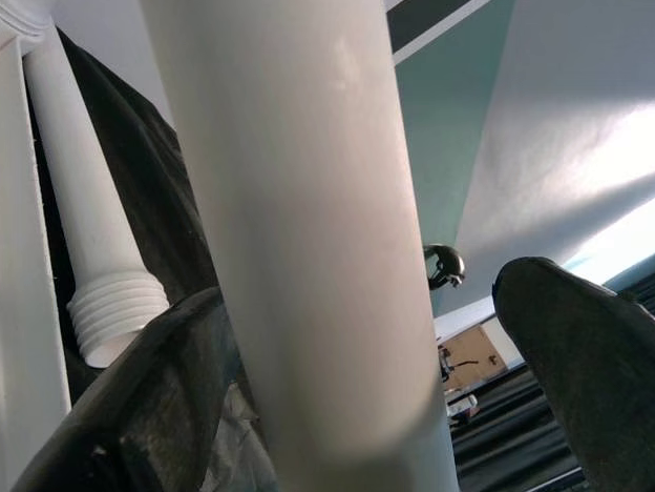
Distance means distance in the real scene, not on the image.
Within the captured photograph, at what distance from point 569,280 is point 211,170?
69 millimetres

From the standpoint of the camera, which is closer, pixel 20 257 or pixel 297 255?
pixel 297 255

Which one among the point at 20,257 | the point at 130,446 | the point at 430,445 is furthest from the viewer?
the point at 20,257

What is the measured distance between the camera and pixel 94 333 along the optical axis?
0.707 ft

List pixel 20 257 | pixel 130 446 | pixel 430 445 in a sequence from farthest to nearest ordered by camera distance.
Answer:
pixel 20 257 → pixel 430 445 → pixel 130 446

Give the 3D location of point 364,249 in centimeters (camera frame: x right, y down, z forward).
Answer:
(0.6, 0.1, 6.7)

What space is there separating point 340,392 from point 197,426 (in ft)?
0.08

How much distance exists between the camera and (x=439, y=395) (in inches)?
3.21

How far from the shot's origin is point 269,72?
5.9cm

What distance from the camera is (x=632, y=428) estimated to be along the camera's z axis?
6.1cm

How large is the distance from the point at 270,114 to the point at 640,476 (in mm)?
73

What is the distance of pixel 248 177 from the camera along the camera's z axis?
0.06 metres

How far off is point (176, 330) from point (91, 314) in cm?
17.5

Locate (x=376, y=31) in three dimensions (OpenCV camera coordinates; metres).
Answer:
(0.008, -0.033, 0.065)

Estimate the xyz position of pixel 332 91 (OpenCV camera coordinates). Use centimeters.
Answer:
(0.1, -2.2, 6.1)

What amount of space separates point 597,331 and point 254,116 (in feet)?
0.21

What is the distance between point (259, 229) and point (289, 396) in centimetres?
3.0

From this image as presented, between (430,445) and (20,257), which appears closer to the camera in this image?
(430,445)

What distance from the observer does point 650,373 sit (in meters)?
0.06

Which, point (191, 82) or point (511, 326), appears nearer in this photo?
point (191, 82)

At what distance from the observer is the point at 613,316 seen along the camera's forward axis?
0.07 meters

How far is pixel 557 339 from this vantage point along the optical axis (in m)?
0.08

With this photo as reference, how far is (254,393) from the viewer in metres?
0.08
